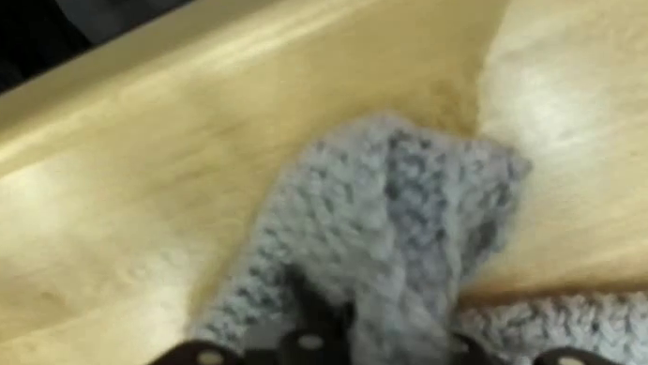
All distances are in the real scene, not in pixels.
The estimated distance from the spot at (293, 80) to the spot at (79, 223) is 6.4 cm.
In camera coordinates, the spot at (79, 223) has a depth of 16.4 cm.
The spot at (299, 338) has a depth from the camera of 12.7 cm.
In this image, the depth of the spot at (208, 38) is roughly 14.6 cm.
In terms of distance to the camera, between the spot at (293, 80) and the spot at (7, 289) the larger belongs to the spot at (7, 289).
